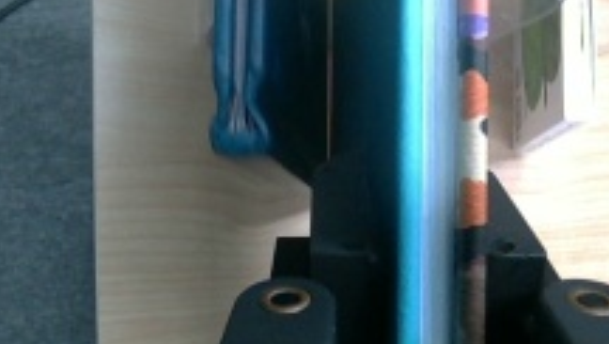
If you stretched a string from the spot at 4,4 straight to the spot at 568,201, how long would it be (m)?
~0.855m
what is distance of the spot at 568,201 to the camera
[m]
~0.450m
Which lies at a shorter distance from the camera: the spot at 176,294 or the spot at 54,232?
the spot at 176,294
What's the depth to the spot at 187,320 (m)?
~0.344m
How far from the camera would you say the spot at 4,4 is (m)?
~0.942m
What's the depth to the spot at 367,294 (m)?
~0.080m
